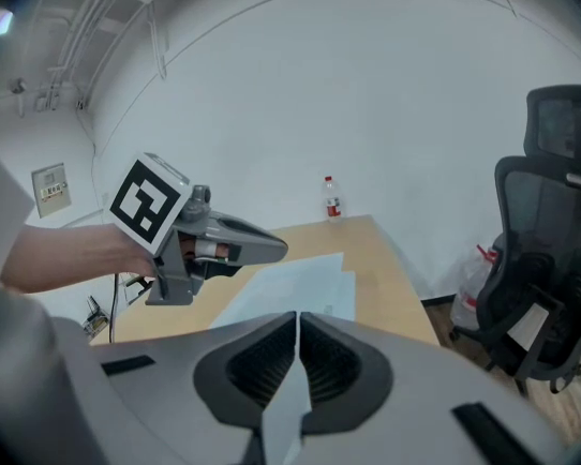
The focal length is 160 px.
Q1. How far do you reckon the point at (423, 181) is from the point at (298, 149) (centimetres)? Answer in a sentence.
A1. The 3D distance between the point at (423, 181) and the point at (298, 149) comes to 64.4 centimetres.

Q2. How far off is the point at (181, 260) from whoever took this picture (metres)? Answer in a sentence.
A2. The estimated depth of the point at (181, 260) from the camera is 0.132 metres.

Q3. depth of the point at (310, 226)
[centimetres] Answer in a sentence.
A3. The point at (310, 226) lies at roughly 83.0 centimetres from the camera.

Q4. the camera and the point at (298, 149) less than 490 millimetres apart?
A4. No

